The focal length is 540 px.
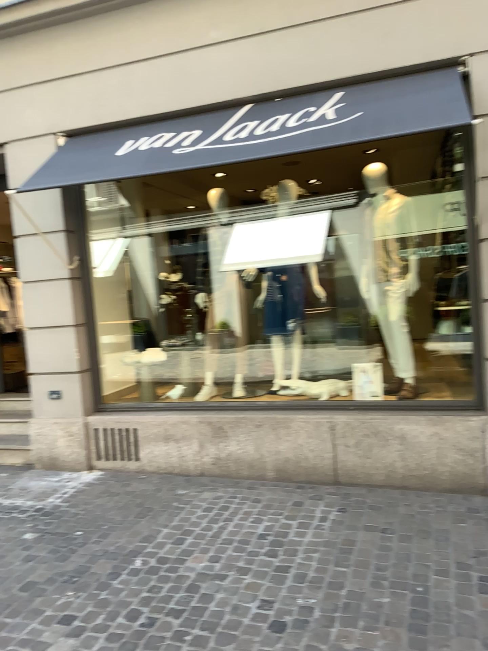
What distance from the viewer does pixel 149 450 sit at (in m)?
4.57

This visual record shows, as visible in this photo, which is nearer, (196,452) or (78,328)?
(196,452)

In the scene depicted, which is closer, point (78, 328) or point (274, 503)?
point (274, 503)

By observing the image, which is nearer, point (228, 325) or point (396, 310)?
point (396, 310)

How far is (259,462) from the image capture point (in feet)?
14.0

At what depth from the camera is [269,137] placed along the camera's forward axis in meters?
3.60

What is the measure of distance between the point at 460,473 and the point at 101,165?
3.37 metres

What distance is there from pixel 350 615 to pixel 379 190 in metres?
3.17

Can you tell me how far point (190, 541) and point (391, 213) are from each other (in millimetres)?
2949

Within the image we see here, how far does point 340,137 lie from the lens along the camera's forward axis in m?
3.43

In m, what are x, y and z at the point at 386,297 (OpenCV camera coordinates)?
(1.13, -0.21, 4.35)

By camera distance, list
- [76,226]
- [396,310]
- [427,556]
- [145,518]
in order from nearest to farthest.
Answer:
1. [427,556]
2. [145,518]
3. [396,310]
4. [76,226]

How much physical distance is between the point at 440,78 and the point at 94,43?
2.72m

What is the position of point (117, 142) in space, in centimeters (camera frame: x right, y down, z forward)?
(-98, -139, 417)

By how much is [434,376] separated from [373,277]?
106cm

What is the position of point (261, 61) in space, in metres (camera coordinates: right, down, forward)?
(0.12, -1.93, 4.00)

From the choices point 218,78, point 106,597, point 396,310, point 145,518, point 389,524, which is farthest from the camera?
point 396,310

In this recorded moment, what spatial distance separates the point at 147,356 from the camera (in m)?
4.91

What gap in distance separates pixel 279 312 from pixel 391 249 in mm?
1056

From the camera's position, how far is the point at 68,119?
14.8 ft

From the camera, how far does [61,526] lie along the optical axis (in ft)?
12.0

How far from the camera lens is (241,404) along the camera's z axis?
4430 mm

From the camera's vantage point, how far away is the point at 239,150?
3.61 metres
